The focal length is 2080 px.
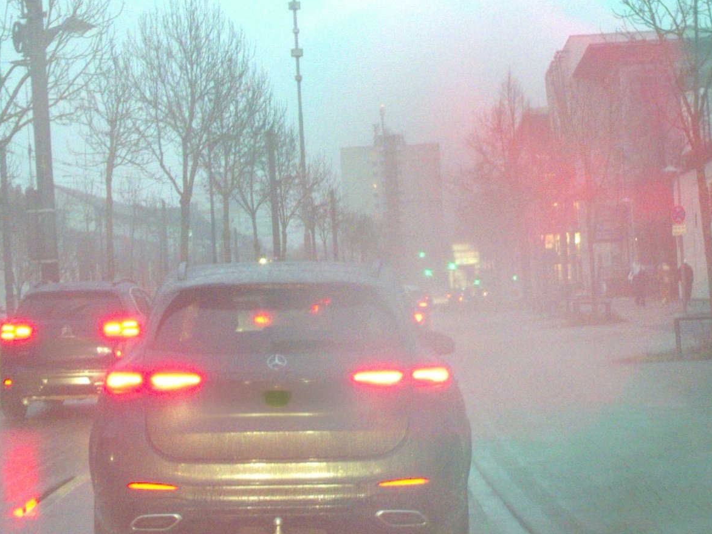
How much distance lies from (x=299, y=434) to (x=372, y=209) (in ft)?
3.47

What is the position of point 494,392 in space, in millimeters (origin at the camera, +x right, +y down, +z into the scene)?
(622, 562, 9360)

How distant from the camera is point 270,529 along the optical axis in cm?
930

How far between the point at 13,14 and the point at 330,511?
81.9 ft

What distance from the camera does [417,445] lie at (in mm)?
9329

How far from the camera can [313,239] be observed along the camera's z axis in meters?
9.37

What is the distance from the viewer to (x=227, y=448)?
9.32 m

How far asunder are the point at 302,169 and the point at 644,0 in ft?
81.5

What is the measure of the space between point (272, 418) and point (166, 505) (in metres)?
0.61

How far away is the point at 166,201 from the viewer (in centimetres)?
935

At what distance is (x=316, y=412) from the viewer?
9.38 m

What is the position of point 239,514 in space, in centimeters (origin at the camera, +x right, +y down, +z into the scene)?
(-52, 110, 931)

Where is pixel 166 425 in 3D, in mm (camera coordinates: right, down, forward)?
(-855, 709, 9349)

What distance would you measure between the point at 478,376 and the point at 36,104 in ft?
81.9

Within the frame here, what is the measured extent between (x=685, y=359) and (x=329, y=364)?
2462cm

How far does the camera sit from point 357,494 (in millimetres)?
9313

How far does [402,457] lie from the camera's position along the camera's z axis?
9.34m

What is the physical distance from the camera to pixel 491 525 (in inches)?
366
